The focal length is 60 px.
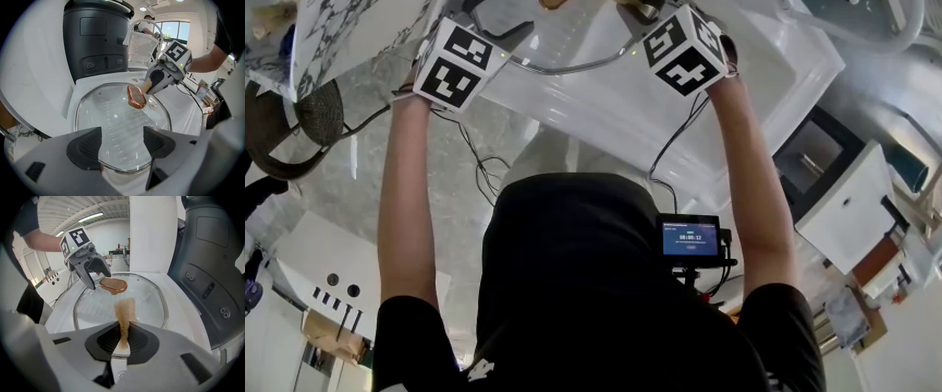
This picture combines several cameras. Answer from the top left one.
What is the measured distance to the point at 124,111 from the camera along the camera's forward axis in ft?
0.73

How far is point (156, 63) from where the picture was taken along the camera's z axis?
0.576 feet

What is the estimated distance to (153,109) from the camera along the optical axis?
0.23 metres

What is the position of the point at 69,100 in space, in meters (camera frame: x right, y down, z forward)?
(-0.231, 0.012, 0.195)

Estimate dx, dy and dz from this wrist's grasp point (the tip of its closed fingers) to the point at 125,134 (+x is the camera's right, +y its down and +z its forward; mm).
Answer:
(1, 53, 41)

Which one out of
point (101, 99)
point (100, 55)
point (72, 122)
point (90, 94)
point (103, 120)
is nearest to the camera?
point (72, 122)

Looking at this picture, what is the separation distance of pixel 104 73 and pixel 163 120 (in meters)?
0.47

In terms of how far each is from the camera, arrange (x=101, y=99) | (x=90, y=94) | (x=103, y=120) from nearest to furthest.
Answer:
1. (x=103, y=120)
2. (x=90, y=94)
3. (x=101, y=99)

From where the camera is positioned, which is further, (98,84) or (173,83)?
(98,84)

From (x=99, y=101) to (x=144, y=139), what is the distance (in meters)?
0.21

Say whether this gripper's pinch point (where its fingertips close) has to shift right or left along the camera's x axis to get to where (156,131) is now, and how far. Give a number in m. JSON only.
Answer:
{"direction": "right", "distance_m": 0.034}

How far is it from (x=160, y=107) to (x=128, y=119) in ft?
0.50

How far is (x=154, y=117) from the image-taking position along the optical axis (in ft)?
0.67

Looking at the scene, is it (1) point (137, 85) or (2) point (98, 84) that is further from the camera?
(1) point (137, 85)

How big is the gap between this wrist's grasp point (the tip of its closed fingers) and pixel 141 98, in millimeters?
62

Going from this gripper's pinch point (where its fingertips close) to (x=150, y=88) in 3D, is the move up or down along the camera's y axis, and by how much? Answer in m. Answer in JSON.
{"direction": "up", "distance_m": 0.084}

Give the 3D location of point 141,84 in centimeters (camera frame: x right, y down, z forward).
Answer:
(10.7, -7.9, 32.6)

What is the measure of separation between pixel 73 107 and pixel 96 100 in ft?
0.31

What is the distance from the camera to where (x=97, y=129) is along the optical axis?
77 mm

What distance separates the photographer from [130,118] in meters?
0.20

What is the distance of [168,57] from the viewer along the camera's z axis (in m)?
0.13

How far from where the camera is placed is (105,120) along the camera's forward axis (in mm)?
178

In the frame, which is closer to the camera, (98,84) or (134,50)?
(98,84)

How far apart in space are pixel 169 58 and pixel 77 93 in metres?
0.35

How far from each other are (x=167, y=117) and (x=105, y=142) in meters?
0.22

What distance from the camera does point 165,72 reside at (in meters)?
0.16

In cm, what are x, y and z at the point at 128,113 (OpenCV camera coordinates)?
(2.2, 6.2, 21.5)
